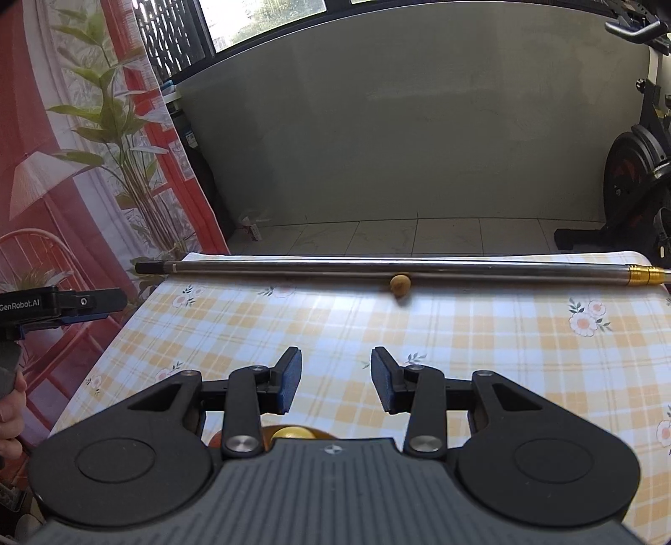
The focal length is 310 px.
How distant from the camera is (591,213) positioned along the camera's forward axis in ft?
3.520

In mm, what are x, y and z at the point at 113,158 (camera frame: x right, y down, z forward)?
(-650, -350, 710)

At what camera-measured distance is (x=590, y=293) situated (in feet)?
1.018

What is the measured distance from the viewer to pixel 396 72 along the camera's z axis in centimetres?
105.7

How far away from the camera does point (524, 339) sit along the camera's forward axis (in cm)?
30.1

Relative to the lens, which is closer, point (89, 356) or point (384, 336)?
point (384, 336)

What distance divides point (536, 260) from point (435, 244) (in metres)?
0.926

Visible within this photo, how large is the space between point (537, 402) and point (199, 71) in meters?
1.817

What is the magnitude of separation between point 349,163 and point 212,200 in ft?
2.585

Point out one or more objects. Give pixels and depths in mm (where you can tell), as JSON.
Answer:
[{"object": "yellow fruit", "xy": [292, 432]}, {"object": "red plant-print curtain", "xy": [84, 167], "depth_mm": 637}, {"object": "tablecloth", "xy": [482, 356], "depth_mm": 304}, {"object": "long metal pole", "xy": [378, 268], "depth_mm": 437}, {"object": "small brown nut-like ball", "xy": [399, 286], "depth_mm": 402}]

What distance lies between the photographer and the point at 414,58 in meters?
0.991

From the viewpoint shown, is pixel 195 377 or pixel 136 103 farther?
pixel 136 103

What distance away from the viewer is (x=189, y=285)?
22.35 inches

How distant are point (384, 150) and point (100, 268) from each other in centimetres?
120.3

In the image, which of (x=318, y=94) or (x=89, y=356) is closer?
(x=89, y=356)

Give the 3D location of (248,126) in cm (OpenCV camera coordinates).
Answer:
(-43.1, -76.5, 142.4)

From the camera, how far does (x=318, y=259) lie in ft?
1.605

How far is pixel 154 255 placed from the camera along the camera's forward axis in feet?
2.923
